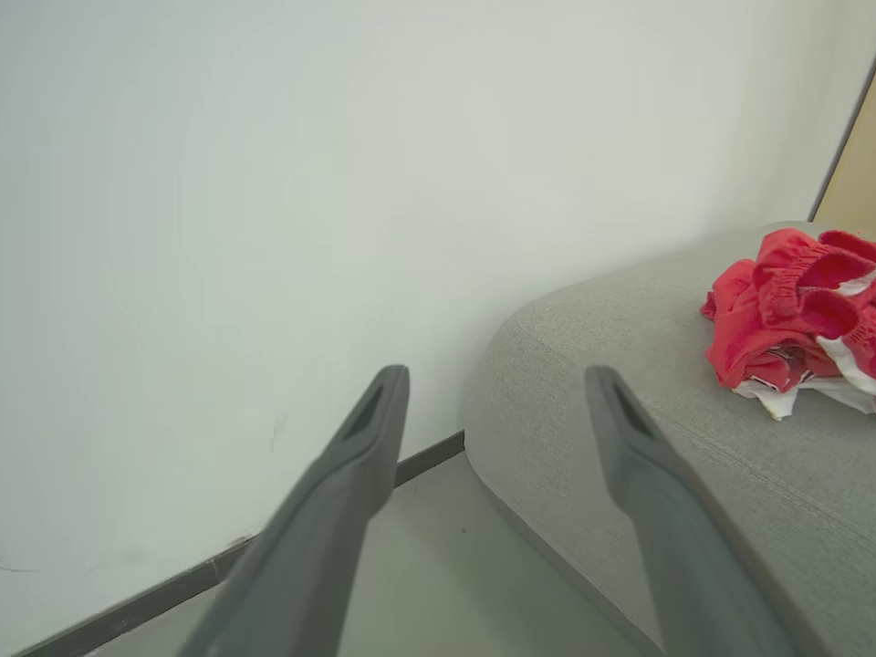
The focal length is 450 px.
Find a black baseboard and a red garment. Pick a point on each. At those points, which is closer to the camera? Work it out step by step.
Black baseboard: pixel (156, 600), depth ≈ 45.5 cm
Red garment: pixel (793, 299), depth ≈ 31.4 cm
Comparison: 31.4 < 45.5
Closer: red garment
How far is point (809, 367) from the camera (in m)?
0.34
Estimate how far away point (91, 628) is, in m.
0.42
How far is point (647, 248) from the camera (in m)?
0.86
